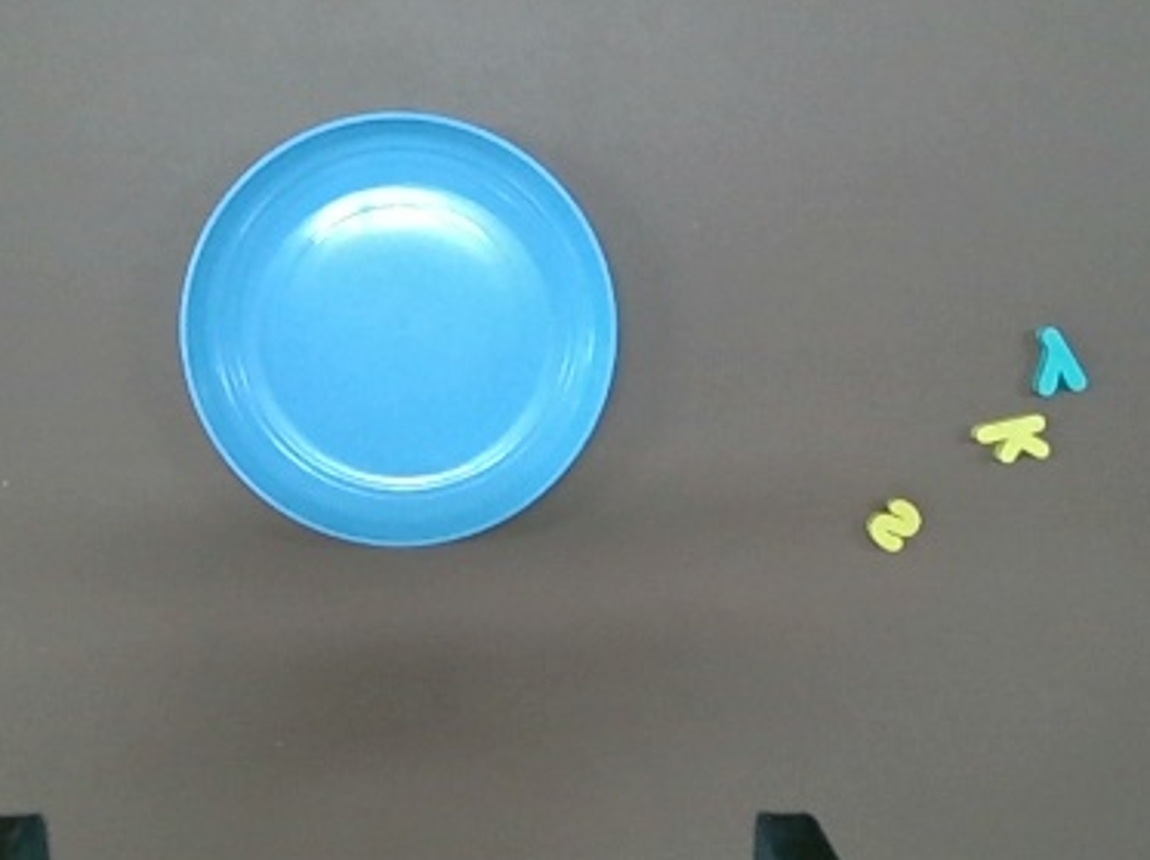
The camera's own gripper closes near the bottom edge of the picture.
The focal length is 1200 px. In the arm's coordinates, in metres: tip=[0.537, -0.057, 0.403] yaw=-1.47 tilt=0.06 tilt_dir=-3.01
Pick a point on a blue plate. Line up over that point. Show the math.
Blue plate: at (399, 297)
Where the gripper would land: (457, 393)
Error right in the image ~ -0.027 m
Error up in the image ~ 0.046 m
Image right, in the arm's axes = (cos(yaw), sin(yaw)) = (cos(-1.47), sin(-1.47)) = (0.101, -0.995)
Image up, in the arm's axes = (-sin(yaw), cos(yaw)) = (0.995, 0.101)
Move = error right * image right + error up * image up = -0.027 * (0.101, -0.995) + 0.046 * (0.995, 0.101) = (0.043, 0.032) m
Goal = tip + move = (0.537, -0.057) + (0.043, 0.032) = (0.580, -0.025) m
Distance to move = sqrt(0.043**2 + 0.032**2) = 0.054 m
Lined up to begin with (within 0.02 m)? 0.054 >= 0.02, so no
